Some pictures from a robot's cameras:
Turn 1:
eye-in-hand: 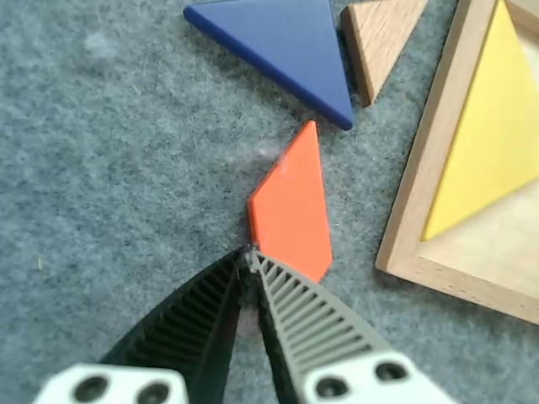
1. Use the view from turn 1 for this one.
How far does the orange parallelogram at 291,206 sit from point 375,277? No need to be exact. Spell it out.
four centimetres
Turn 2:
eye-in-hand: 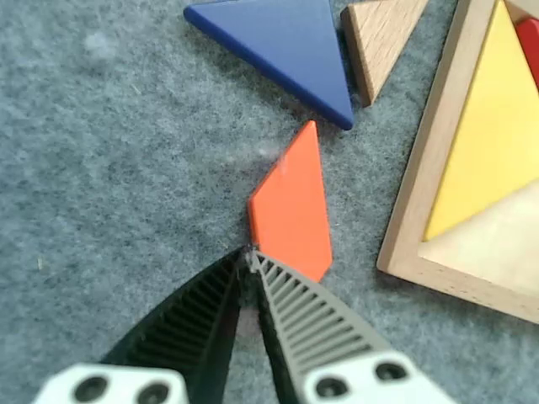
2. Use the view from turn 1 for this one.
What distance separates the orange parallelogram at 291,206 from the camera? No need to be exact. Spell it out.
twelve centimetres
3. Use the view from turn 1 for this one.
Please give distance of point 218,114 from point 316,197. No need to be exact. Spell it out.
four centimetres
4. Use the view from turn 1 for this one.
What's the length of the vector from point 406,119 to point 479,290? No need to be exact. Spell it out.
seven centimetres
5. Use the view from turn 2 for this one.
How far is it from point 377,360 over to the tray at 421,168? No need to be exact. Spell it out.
eight centimetres
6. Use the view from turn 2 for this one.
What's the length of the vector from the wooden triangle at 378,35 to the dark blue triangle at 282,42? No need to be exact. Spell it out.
three centimetres
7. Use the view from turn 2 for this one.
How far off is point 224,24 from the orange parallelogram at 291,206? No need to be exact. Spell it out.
six centimetres
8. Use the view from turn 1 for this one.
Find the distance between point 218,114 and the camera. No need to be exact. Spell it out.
twelve centimetres
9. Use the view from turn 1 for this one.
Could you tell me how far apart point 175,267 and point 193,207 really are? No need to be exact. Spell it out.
two centimetres
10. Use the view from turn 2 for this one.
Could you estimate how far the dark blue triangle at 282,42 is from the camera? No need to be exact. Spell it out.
twelve centimetres
